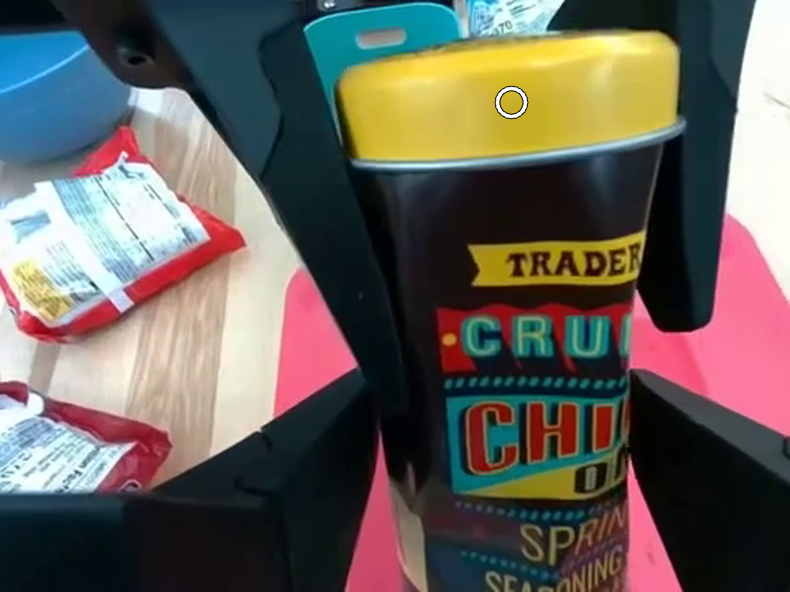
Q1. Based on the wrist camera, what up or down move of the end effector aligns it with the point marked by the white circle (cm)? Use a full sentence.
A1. For the arm to point straight at the point marked by the white circle, its up/down shift in the gripper's own frame is 5.5 cm up.

